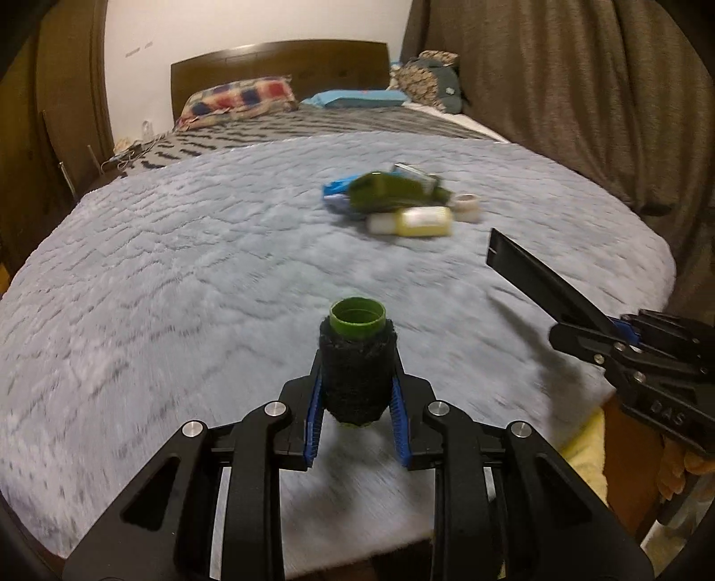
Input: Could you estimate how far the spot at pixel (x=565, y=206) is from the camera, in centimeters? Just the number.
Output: 38.9
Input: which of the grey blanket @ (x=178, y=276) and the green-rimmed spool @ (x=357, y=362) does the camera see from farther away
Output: grey blanket
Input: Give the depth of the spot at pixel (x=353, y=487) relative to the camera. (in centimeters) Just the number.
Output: 11.8
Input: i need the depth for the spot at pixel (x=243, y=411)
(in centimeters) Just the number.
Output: 13.8
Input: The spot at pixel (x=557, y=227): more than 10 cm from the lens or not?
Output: Yes
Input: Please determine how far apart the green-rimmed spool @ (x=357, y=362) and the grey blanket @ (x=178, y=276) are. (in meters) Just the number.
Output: 0.216
